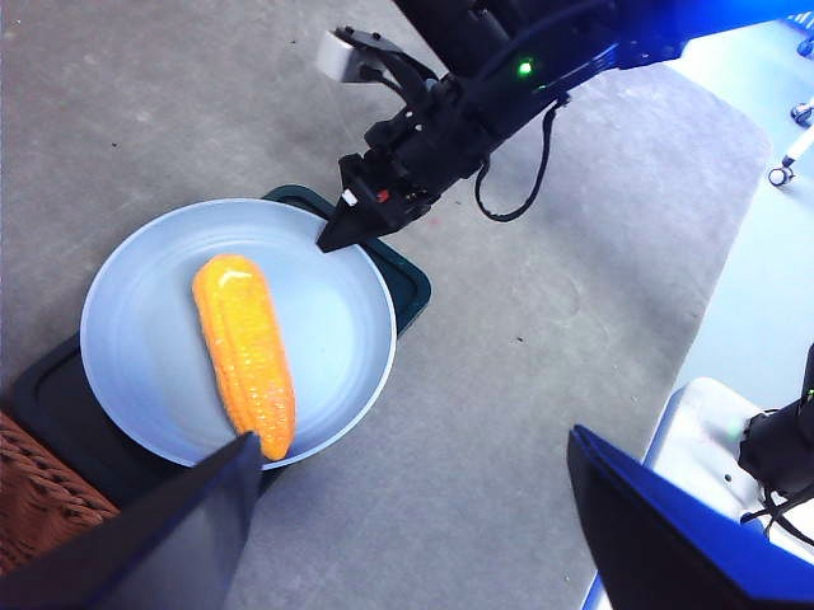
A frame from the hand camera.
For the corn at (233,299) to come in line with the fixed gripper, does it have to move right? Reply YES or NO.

YES.

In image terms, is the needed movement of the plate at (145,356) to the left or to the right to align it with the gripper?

right

